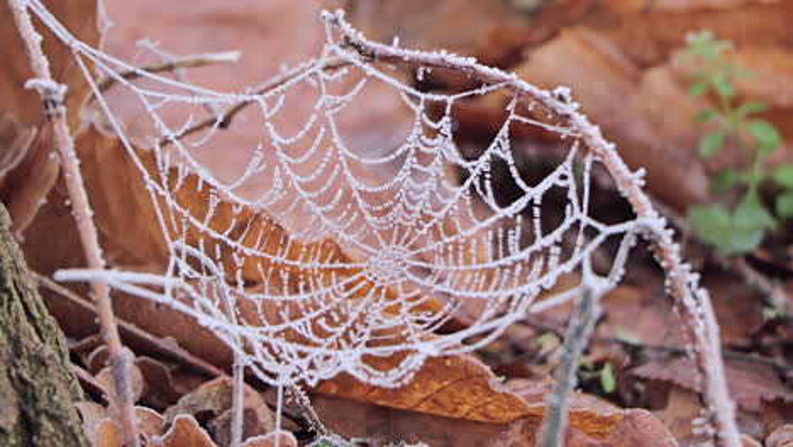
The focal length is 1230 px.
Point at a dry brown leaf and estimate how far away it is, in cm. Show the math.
Location: (439, 391)
Edge pixels: (321, 385), (524, 402)
Apparent size = √((524 - 321)² + (402 - 385)²) = 204 px
Actual size ≈ 7.8 cm
Depth = focal length × actual size / apparent size = 1230 × 7.8 / 204 = 47.0 cm
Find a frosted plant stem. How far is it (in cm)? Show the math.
Location: (175, 66)
Edge pixels: (99, 83), (238, 53)
Apparent size = √((238 - 99)² + (83 - 53)²) = 142 px
Actual size ≈ 6.4 cm
Depth = focal length × actual size / apparent size = 1230 × 6.4 / 142 = 55.4 cm
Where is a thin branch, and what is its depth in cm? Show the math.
Location: (258, 90)
Edge pixels: (163, 146), (339, 58)
Apparent size = √((339 - 163)² + (146 - 58)²) = 197 px
Actual size ≈ 8.6 cm
Depth = focal length × actual size / apparent size = 1230 × 8.6 / 197 = 53.7 cm
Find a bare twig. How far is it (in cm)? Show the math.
Location: (136, 332)
Edge pixels: (36, 276), (221, 376)
Apparent size = √((221 - 36)² + (376 - 276)²) = 210 px
Actual size ≈ 8.5 cm
Depth = focal length × actual size / apparent size = 1230 × 8.5 / 210 = 49.8 cm
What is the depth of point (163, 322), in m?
0.509
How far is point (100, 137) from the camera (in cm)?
53.3
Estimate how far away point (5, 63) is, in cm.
53.6
